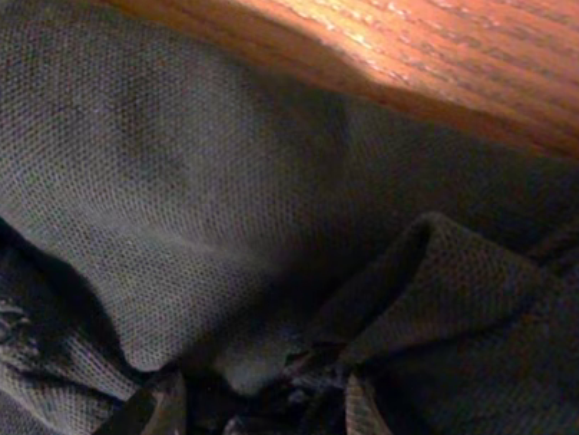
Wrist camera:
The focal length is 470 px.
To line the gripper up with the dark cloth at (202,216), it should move 12 mm left and 38 mm up.
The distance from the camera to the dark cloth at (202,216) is 84 mm.
